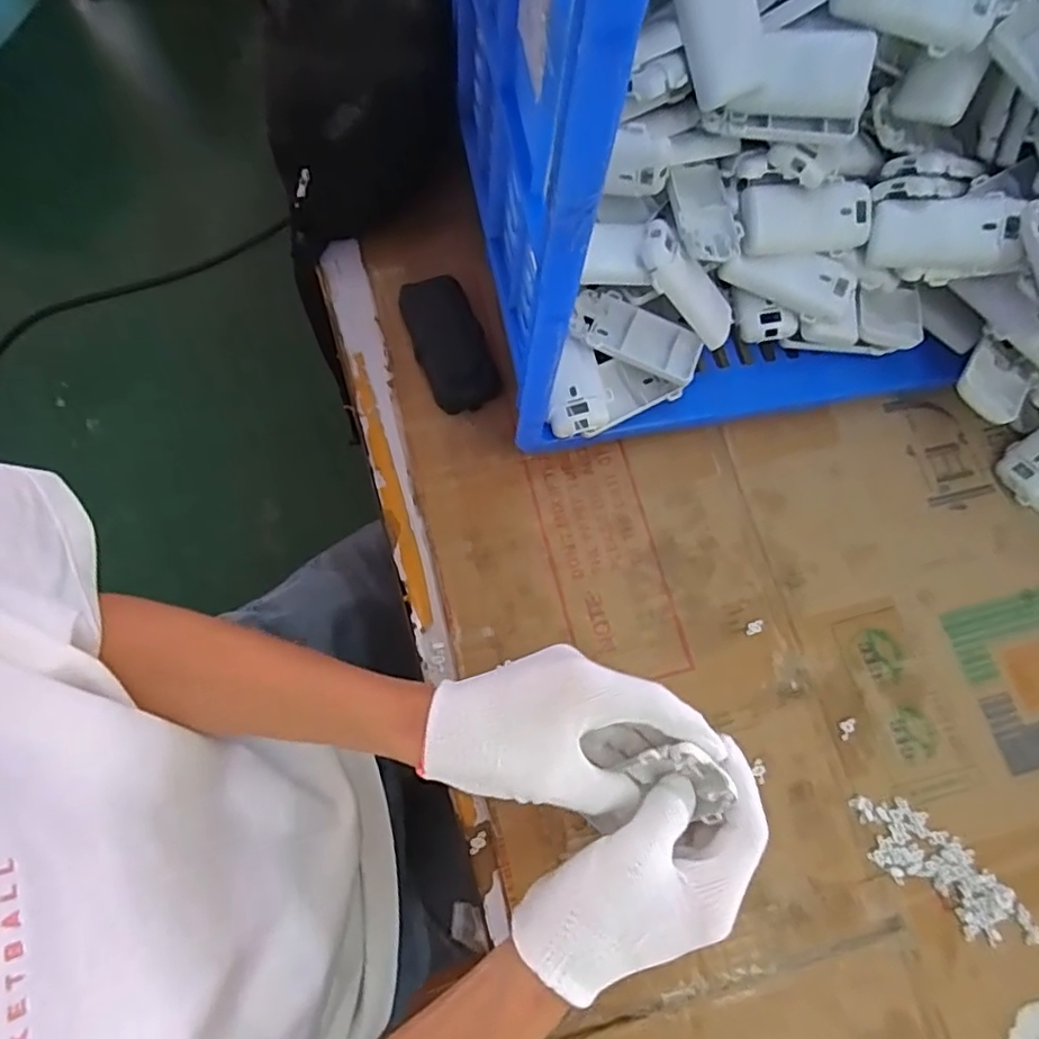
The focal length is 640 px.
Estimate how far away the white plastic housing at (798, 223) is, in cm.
44.9
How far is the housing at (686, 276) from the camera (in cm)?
44.2
